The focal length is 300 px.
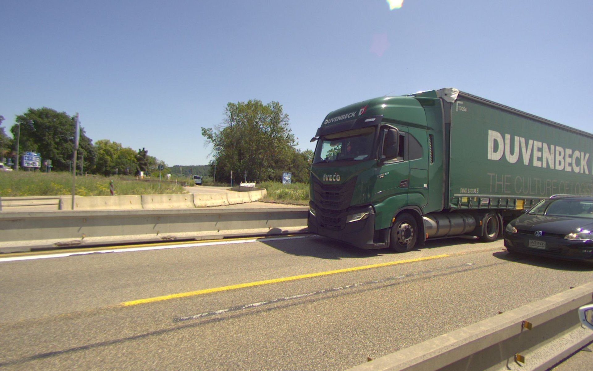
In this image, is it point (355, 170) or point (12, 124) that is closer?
point (355, 170)

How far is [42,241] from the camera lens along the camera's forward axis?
629cm

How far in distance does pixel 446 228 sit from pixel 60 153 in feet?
302

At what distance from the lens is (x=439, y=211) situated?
846 centimetres

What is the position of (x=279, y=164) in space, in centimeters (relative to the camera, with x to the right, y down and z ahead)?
(-421, -502, 6781)

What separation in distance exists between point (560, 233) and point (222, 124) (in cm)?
6464

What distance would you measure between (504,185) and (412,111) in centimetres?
467

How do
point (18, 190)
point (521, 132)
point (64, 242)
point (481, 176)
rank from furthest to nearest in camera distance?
point (18, 190) → point (521, 132) → point (481, 176) → point (64, 242)

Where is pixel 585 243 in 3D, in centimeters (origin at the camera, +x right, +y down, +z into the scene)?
(602, 112, 639)

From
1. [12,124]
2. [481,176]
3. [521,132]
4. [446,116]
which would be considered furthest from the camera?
[12,124]

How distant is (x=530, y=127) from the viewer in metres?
10.4

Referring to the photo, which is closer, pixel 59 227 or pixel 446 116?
pixel 59 227

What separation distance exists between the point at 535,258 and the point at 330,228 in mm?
4700

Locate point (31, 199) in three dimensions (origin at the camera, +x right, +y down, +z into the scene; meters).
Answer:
(-15.13, 0.65, 17.25)

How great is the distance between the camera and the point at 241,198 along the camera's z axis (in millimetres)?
23427

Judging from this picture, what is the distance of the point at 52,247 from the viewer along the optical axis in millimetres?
6450

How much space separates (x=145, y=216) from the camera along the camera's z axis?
7.32m

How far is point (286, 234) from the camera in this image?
29.3ft

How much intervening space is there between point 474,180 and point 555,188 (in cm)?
568

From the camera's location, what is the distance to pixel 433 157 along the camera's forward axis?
304 inches

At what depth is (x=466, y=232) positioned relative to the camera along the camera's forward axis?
8.85 metres

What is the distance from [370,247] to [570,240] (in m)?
4.14

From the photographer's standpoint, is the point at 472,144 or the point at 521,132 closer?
the point at 472,144
